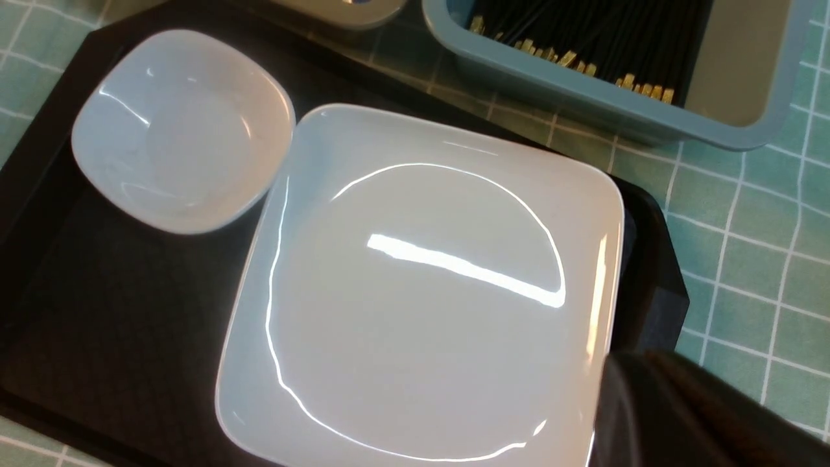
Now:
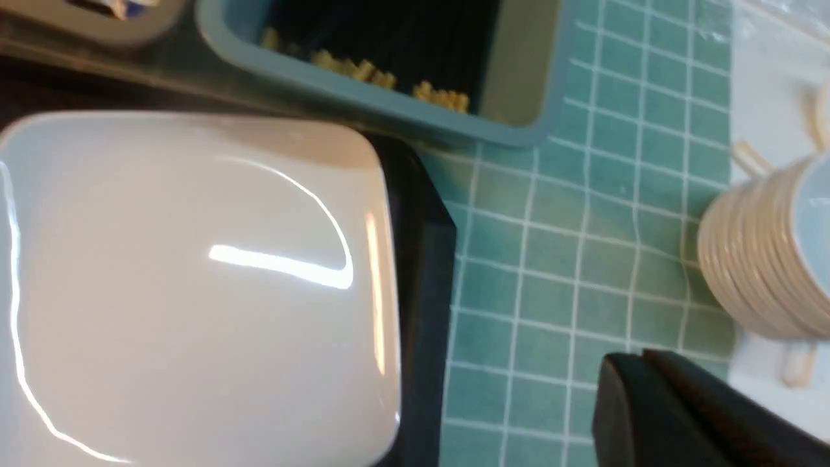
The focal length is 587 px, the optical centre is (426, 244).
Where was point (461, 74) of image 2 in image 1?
[667, 69]
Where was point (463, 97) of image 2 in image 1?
[668, 92]
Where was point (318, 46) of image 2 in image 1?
[523, 36]
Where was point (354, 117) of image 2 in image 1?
[552, 108]
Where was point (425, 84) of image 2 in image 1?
[629, 77]
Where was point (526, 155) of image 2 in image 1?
[735, 159]
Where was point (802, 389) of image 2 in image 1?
out of view
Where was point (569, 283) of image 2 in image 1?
[770, 303]
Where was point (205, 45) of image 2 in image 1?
[415, 32]
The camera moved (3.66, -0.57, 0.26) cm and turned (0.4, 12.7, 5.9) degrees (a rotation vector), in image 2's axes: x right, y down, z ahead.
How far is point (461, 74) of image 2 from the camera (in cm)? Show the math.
In image 1: (667, 69)
Lens distortion: small
Without the rotation = (667, 69) rotated by (-0.4, -12.7, -5.9) degrees = (508, 68)
Parallax in x = 508 − 461 = 47 px
Pixels from centre = 508 − 426 = 82 px
Depth = (focal length × move right − pixels from centre × move ahead) ÷ parallax = (587 × 3.66 − 82 × 0.26) ÷ 47 = (2148.42 − 21.32) ÷ 47 = 2127.1 ÷ 47 = 45.3 cm
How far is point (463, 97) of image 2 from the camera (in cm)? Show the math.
In image 1: (668, 92)
Lens distortion: small
Without the rotation = (668, 92) rotated by (-0.4, -12.7, -5.9) degrees = (511, 89)
Parallax in x = 511 − 463 = 48 px
Pixels from centre = 511 − 426 = 85 px
Depth = (focal length × move right − pixels from centre × move ahead) ÷ parallax = (587 × 3.66 − 85 × 0.26) ÷ 48 = (2148.42 − 22.1) ÷ 48 = 2126.32 ÷ 48 = 44.3 cm
